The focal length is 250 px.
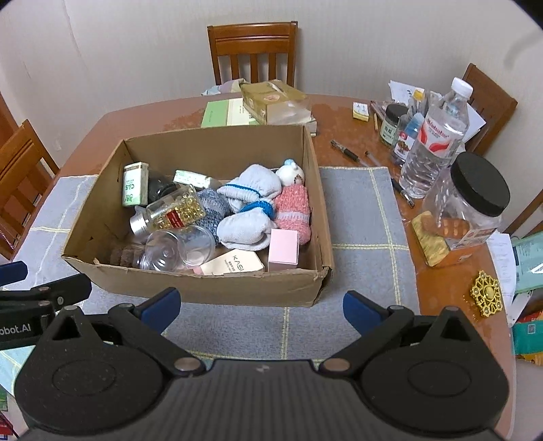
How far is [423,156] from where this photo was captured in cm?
31.8

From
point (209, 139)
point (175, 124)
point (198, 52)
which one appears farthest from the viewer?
point (198, 52)

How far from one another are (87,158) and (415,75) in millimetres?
1408

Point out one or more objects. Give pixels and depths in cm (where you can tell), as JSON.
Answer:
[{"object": "brown cardboard box", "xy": [210, 288], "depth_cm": 23.8}, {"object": "black-lidded clear jar", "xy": [467, 204]}, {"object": "water bottle", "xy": [433, 136]}, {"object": "clear glass", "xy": [180, 246]}, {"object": "pink sock", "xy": [294, 204], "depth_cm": 32.4}, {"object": "gold ornament", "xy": [487, 293]}]

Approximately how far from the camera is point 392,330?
71 millimetres

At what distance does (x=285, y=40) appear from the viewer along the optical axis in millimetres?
841

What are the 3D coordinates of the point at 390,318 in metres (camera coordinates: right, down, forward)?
(0.046, 0.031, 0.079)

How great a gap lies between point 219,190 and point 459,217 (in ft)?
1.06

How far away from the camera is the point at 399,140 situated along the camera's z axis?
392 mm

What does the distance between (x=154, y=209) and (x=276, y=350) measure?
221mm

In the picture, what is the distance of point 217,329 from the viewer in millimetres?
283

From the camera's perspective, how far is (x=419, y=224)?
0.34 m

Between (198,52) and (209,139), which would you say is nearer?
(209,139)

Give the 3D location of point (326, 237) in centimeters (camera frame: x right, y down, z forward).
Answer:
(5.7, 0.4, 22.2)

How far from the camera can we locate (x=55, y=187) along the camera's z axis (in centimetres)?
45.6

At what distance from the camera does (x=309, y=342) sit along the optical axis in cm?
26.9

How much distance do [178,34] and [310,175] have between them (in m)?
1.10

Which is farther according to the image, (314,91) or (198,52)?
(314,91)
